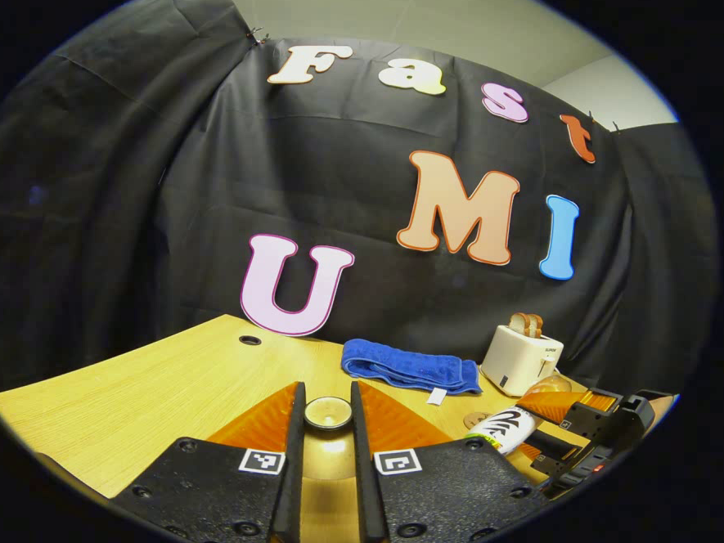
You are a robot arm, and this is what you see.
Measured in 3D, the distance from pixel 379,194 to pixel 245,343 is 22.4in.
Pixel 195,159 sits 24.4in from the camera.
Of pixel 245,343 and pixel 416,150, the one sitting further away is pixel 416,150.
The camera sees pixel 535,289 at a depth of 26.9in.
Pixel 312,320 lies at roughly 27.1in from the camera.
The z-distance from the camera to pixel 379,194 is 27.9in.
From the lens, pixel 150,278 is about 23.6in away.
